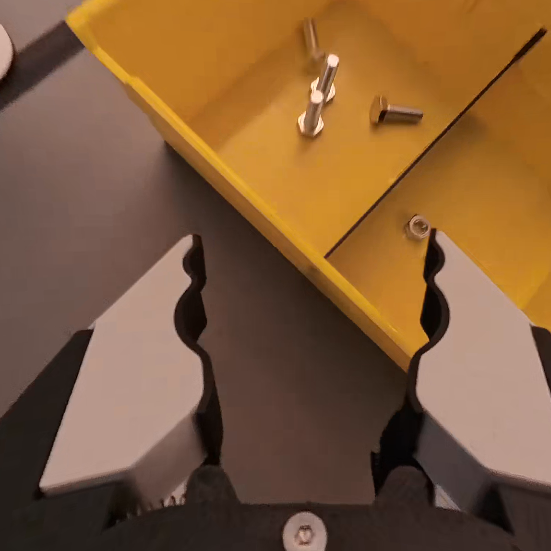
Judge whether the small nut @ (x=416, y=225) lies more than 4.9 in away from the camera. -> yes
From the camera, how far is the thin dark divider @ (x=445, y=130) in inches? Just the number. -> 10.8
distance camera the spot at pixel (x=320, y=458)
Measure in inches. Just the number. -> 9.7
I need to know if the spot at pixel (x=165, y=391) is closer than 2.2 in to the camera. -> no
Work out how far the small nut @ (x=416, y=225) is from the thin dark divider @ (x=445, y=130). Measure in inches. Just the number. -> 3.0
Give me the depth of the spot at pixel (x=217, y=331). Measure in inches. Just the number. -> 9.9
